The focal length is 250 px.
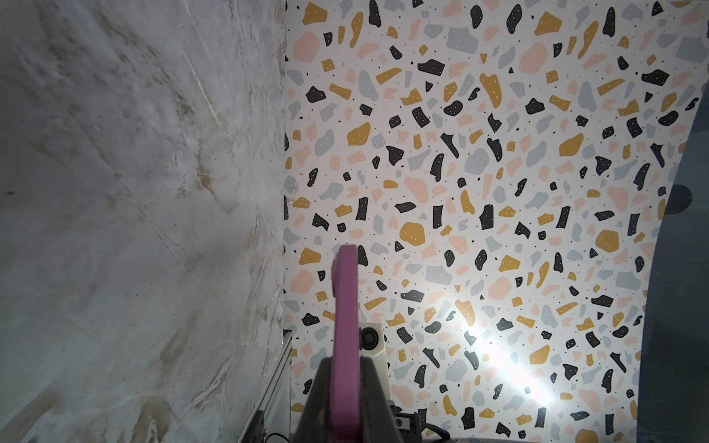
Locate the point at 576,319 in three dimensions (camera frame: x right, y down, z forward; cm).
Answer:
(59.4, 21.1, 65.0)

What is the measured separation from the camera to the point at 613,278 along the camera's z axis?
25.25 inches

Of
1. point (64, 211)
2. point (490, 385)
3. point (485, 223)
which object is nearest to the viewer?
point (64, 211)

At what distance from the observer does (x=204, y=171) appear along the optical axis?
9.55 inches

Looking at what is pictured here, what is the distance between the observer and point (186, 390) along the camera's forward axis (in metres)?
0.23

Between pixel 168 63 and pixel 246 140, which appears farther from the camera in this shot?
pixel 246 140

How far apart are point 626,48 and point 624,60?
0.02 metres

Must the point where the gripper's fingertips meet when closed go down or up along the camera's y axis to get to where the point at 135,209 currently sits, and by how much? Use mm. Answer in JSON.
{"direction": "up", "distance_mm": 66}

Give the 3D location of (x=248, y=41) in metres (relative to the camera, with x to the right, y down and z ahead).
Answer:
(-0.133, -0.235, 0.327)

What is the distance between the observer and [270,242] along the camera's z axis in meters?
0.44

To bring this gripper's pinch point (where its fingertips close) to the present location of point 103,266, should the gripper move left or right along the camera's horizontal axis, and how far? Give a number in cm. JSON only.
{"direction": "left", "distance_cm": 14.6}

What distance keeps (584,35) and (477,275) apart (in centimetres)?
53.7

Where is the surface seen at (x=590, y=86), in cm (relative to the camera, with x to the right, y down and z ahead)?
(54.1, -30.7, 56.0)

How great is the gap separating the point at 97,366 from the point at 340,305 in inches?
6.52

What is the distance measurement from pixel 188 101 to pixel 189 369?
227 mm

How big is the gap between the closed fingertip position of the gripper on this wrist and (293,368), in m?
0.62

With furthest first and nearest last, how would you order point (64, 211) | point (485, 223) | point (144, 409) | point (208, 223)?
point (485, 223) → point (208, 223) → point (144, 409) → point (64, 211)

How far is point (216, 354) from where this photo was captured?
27.9cm

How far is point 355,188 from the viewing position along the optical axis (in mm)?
585

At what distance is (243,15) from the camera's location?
1.018 feet

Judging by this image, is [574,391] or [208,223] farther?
[574,391]

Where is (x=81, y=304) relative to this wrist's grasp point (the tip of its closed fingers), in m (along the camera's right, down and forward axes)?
(-0.148, -0.014, 0.043)

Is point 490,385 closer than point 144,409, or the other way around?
point 144,409

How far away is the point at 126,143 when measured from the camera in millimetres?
161

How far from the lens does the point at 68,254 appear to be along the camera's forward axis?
5.13 inches

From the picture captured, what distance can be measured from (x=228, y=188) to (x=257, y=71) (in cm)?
18.5

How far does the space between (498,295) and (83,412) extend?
72.6cm
